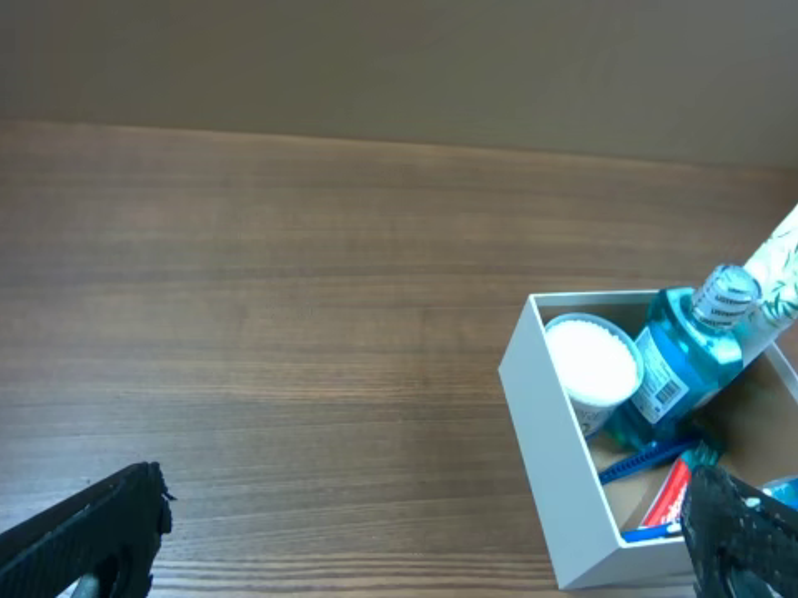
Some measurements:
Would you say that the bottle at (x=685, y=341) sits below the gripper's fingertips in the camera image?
No.
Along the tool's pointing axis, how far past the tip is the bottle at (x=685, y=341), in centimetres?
Approximately 24.7 cm.
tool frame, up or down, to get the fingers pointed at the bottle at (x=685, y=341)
Down.
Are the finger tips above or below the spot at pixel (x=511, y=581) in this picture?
Above.
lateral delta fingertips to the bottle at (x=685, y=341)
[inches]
Right 7.0 in.
